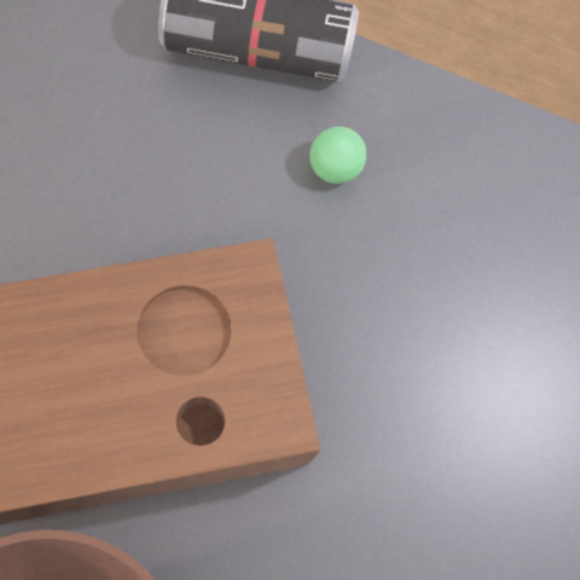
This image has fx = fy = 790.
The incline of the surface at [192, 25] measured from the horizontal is 52 degrees.
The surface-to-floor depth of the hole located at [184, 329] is 0.6cm.
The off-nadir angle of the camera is 20 degrees.
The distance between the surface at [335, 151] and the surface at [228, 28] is 11.3cm.
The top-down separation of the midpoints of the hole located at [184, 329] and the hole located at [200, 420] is 5.3cm.
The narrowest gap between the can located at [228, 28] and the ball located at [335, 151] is 4.0cm.
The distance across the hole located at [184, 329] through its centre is 5.3cm.
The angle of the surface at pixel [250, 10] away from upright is 75 degrees.
